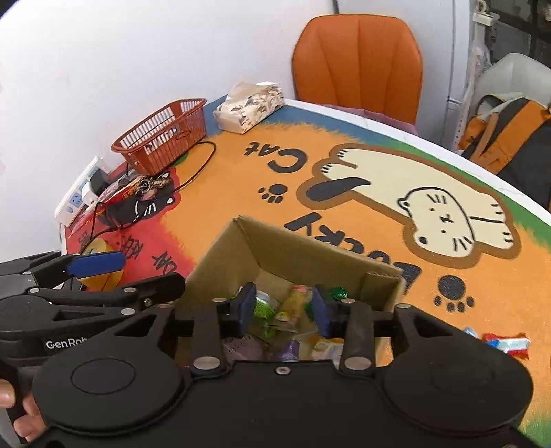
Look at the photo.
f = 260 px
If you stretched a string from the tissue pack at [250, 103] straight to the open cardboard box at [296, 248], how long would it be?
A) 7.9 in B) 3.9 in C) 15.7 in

C)

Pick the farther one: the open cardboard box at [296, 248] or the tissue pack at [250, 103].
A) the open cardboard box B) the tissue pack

B)

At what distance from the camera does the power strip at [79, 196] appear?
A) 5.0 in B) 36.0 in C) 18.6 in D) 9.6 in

C)

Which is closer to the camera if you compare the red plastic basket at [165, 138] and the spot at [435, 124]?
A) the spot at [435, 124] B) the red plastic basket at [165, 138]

B)

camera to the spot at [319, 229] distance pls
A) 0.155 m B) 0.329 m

B)

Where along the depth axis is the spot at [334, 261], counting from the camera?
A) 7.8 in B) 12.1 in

A)

